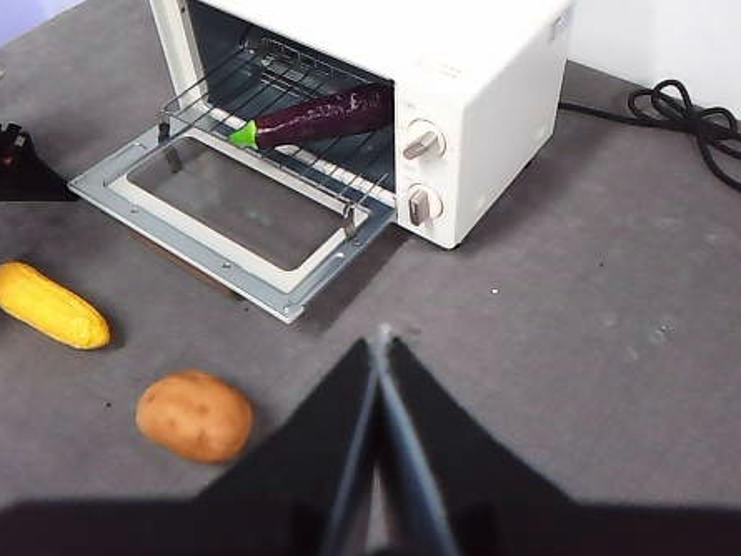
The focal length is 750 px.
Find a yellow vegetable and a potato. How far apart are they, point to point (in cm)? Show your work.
Yellow vegetable: at (19, 288), depth ≈ 66.4 cm
Potato: at (192, 413), depth ≈ 56.2 cm
Difference in the image plane ≈ 19.6 cm
Depth difference = 66.4 − 56.2 = 10.2 cm
Straight-line distance = √(difference in the image plane² + depth difference²) = √(19.6² + 10.2²) = 22.1 cm
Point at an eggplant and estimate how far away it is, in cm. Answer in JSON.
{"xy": [362, 109], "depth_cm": 70.7}
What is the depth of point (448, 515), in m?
0.076
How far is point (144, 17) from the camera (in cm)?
101.9
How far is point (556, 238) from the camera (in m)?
0.746
